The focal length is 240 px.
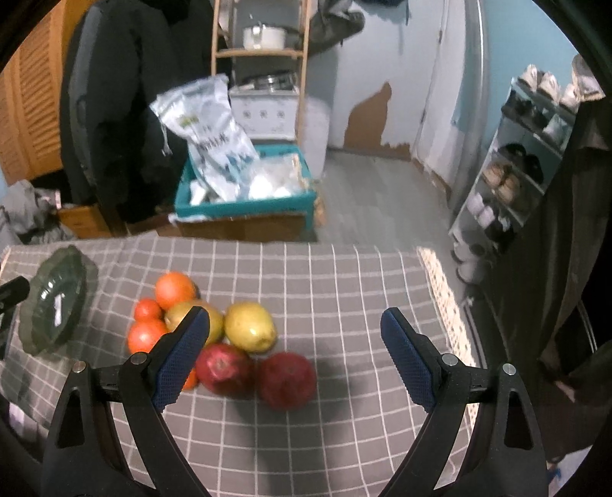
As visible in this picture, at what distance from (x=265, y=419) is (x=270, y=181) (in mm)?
515

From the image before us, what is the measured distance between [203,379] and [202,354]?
0.030m

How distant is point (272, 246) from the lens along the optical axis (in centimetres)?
39.5

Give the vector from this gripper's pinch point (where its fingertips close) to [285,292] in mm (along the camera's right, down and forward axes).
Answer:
(-18, 33, 234)

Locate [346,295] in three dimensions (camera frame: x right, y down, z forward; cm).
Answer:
(8.0, 7.6, 36.3)

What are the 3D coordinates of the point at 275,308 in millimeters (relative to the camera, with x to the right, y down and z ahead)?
(-30, 92, 345)

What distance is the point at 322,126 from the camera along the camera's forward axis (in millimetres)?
1029

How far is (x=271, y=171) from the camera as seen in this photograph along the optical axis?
56.6 centimetres

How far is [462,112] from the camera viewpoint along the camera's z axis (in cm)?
106.9

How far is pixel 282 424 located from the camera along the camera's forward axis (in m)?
0.228

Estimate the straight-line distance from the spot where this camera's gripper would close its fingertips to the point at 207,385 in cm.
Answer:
18.1

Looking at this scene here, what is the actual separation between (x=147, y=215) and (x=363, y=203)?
103.0 cm

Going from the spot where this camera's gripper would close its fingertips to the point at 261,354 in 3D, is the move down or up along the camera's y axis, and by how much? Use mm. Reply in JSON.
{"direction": "down", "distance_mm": 108}

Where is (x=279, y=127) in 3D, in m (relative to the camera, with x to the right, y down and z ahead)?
(-0.055, -0.394, 0.701)

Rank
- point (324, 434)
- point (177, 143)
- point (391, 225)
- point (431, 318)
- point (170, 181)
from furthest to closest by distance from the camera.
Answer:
point (391, 225) > point (170, 181) > point (177, 143) > point (431, 318) > point (324, 434)

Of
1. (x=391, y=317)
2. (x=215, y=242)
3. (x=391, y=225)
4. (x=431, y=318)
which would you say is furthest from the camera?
(x=391, y=225)

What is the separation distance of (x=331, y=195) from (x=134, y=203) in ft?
3.074

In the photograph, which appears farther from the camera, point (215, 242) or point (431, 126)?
point (431, 126)

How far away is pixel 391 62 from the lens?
1103mm

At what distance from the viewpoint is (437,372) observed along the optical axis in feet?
0.204

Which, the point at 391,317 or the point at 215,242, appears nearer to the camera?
the point at 391,317

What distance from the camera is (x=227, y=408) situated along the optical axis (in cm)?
23.7

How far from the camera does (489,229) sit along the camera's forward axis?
0.765m

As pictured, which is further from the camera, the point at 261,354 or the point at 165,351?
the point at 261,354

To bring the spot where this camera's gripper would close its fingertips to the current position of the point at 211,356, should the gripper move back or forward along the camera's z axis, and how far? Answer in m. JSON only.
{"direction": "forward", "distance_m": 0.106}

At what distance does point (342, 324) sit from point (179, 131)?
0.535 meters

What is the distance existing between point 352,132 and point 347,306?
150.8 centimetres
